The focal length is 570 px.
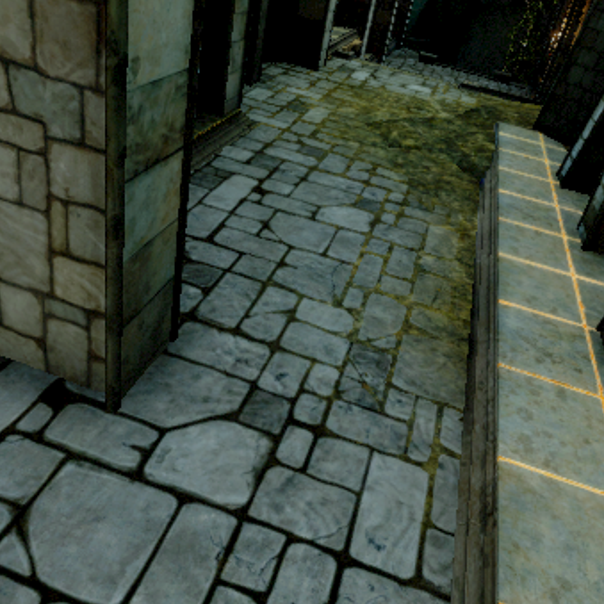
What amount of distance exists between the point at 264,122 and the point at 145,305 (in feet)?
22.6

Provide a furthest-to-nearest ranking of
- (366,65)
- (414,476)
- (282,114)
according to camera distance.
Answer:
1. (366,65)
2. (282,114)
3. (414,476)

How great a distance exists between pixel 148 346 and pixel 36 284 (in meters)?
1.00

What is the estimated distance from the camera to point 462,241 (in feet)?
25.6

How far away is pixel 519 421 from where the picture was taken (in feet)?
15.5

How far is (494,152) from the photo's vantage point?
10754 mm

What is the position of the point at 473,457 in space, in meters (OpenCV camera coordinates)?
(1.36, 1.19, 4.63)

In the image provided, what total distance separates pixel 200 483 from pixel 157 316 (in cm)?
137

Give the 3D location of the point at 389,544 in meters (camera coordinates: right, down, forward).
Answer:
(0.59, 1.59, 4.02)

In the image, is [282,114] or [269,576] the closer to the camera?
[269,576]

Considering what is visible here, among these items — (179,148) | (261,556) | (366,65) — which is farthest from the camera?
(366,65)

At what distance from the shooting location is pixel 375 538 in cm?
403

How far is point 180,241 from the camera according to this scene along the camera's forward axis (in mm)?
4608

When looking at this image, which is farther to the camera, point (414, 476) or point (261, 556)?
point (414, 476)

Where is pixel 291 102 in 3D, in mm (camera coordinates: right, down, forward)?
(-219, -4284, 11698)

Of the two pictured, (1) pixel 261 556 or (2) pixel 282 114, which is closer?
(1) pixel 261 556

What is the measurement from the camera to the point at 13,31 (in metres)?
3.19

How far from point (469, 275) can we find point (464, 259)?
38 cm

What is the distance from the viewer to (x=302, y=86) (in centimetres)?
1290

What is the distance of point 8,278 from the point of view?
14.0ft

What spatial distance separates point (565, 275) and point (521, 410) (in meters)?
2.78

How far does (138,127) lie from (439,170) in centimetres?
750

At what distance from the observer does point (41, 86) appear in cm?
334
